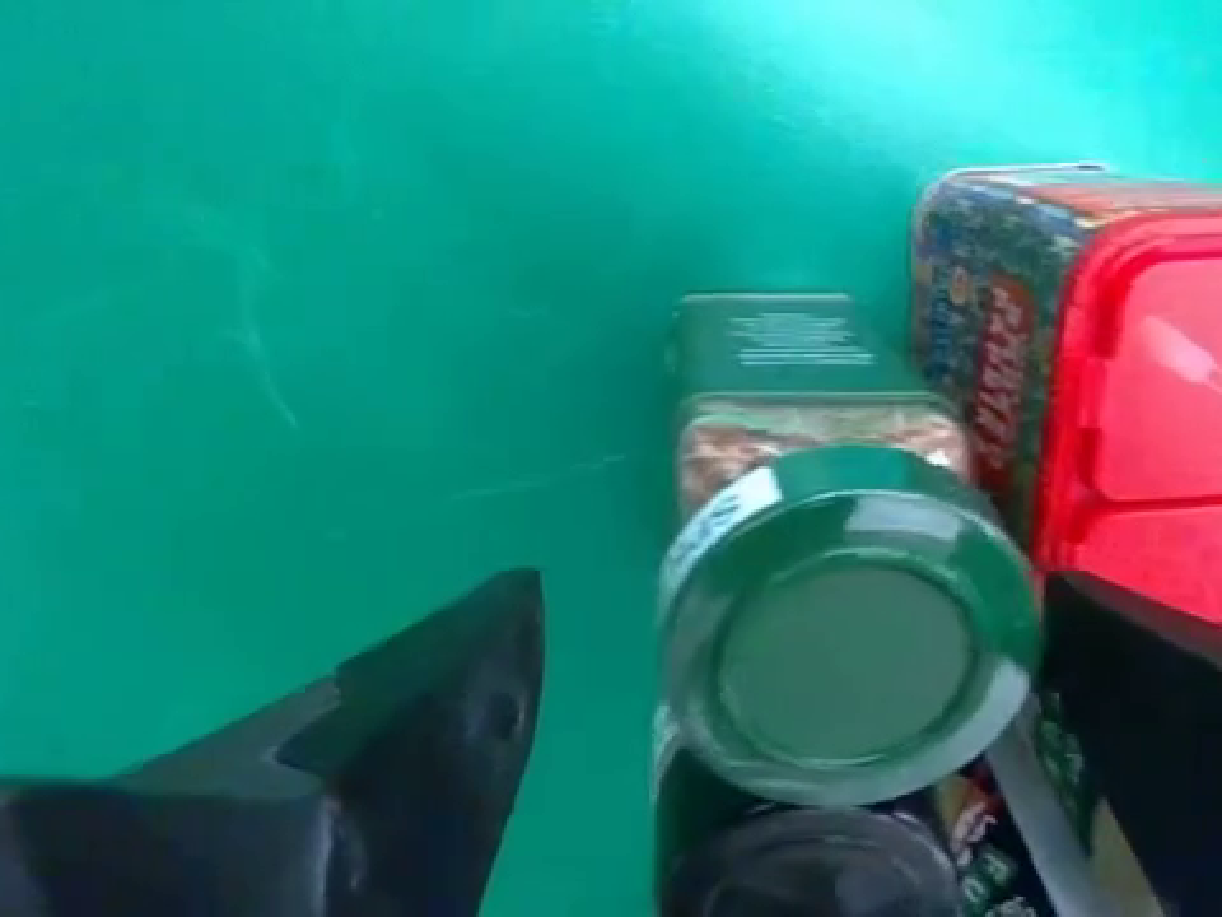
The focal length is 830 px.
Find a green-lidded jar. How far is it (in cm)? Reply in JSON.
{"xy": [846, 622], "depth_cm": 9.5}
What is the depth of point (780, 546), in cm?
9.1
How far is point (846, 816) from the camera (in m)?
0.109
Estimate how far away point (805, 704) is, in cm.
9.9
